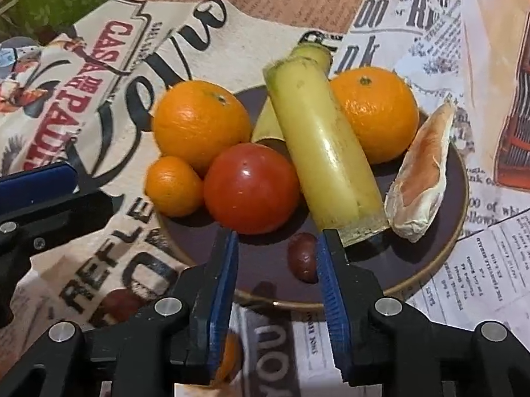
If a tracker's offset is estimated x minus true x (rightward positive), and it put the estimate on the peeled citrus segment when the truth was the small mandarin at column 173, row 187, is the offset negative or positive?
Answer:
positive
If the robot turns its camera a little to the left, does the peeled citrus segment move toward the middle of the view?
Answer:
no
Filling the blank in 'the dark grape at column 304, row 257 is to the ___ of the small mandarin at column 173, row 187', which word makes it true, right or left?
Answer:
right
